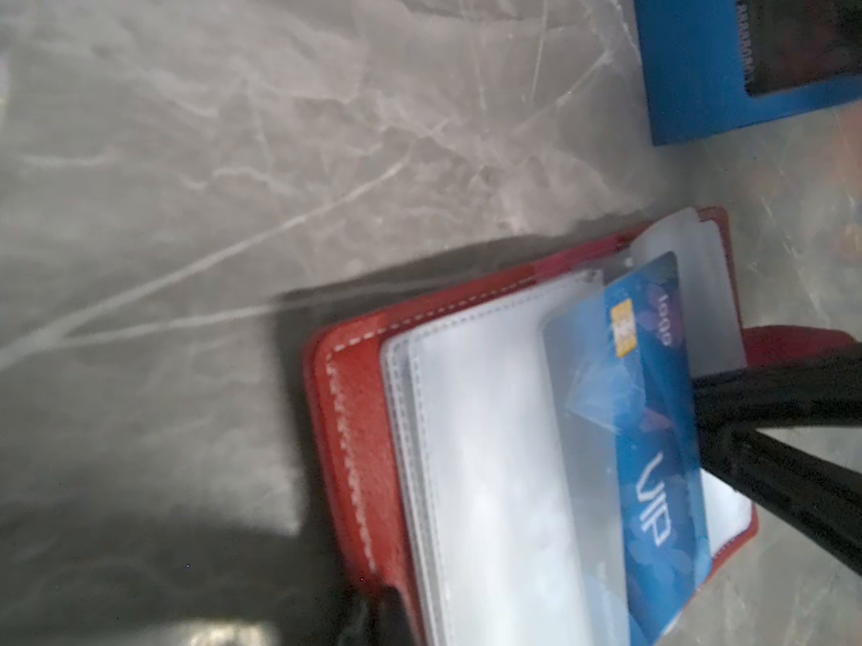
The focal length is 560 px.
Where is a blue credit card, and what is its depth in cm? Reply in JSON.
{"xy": [613, 344], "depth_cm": 12.2}
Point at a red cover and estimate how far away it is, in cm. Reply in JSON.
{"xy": [342, 371], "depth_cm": 8.6}
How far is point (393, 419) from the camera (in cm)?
9.1
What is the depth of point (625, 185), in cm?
14.4
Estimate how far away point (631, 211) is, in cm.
14.6
